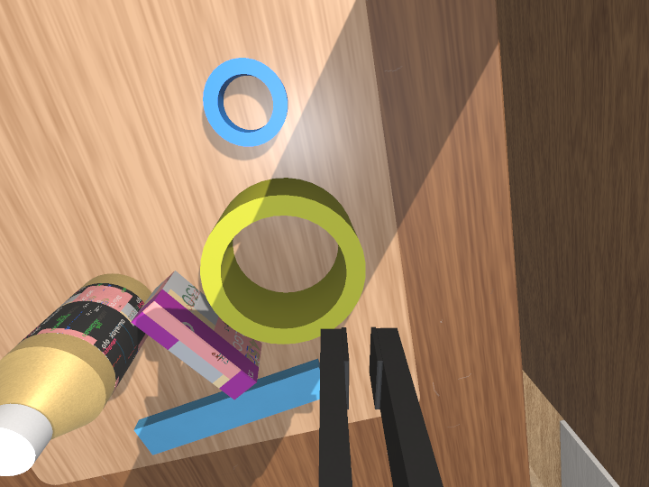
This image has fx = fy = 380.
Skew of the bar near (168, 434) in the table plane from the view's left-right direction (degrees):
20
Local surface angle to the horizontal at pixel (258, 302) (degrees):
90
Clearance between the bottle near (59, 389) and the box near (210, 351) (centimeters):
0.4
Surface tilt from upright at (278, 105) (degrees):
90
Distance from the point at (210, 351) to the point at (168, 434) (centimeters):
12.5
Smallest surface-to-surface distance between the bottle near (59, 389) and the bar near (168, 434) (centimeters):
7.3
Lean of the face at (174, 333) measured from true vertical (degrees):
90
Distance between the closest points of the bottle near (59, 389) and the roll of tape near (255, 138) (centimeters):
12.6
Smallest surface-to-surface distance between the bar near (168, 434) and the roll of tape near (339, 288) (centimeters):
5.3
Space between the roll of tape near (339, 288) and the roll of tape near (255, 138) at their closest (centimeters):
2.5
